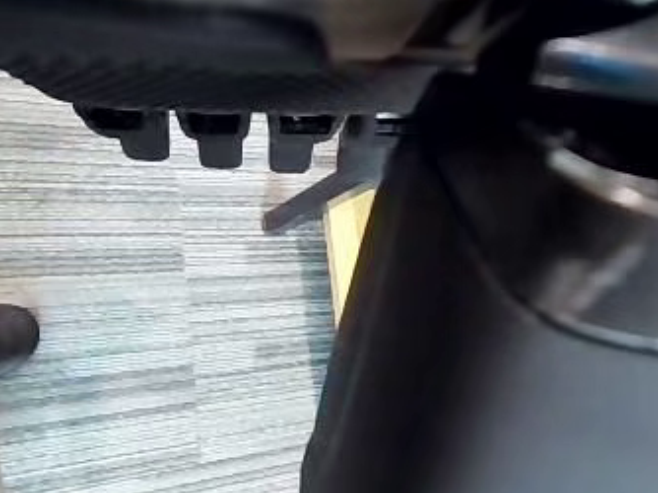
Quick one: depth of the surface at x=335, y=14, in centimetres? Approximately 5.1 centimetres.
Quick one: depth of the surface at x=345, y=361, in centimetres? Approximately 6.5 centimetres.
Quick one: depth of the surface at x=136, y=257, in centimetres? Approximately 57.8 centimetres.
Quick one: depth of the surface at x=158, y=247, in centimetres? Approximately 59.1 centimetres.
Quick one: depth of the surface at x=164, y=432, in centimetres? Approximately 57.2 centimetres.
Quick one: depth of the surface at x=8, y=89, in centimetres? Approximately 53.3 centimetres.
